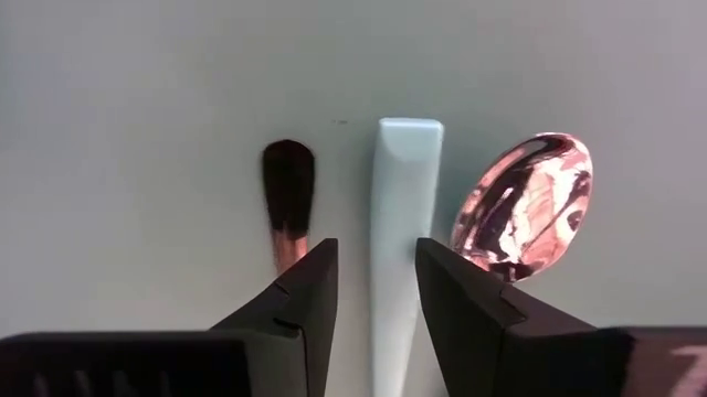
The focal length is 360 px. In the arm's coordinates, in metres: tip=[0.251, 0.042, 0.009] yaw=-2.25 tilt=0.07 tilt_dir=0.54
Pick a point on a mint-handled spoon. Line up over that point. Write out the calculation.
Mint-handled spoon: at (405, 210)
Spot straight below the gripper: (385, 250)
Offset right in the picture ≈ 0.005 m
Offset up in the picture ≈ 0.014 m
Picture right, in the arm's axes = (cos(yaw), sin(yaw)) = (cos(-2.25), sin(-2.25)) = (-0.628, -0.778)
Picture up, in the arm's axes = (-sin(yaw), cos(yaw)) = (0.778, -0.628)
Move = offset right · picture right + offset up · picture up = 0.005 · (-0.628, -0.778) + 0.014 · (0.778, -0.628) = (0.008, -0.013) m
Goal = tip + move = (0.251, 0.042) + (0.008, -0.013) = (0.259, 0.029) m
Length of the move = √(0.008² + (-0.013)²) = 0.015 m
Lined up before moving (within 0.02 m)? 0.015 < 0.02, so yes
